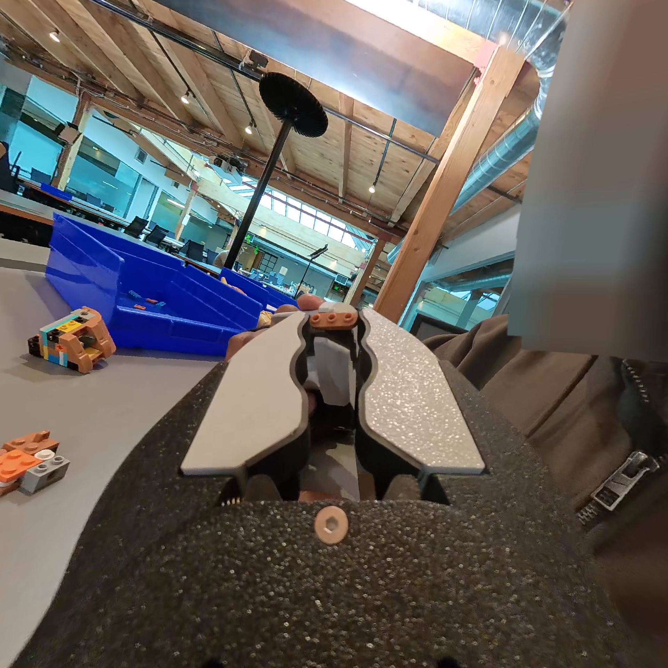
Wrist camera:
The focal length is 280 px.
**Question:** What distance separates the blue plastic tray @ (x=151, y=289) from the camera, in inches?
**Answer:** 23.4 in

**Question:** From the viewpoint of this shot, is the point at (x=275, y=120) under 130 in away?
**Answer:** nope

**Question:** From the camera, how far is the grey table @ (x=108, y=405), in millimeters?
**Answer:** 234 mm

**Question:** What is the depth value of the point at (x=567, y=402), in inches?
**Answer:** 9.1 in

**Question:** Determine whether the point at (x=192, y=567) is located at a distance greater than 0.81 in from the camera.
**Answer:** yep

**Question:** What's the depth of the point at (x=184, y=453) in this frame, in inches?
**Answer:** 2.6 in

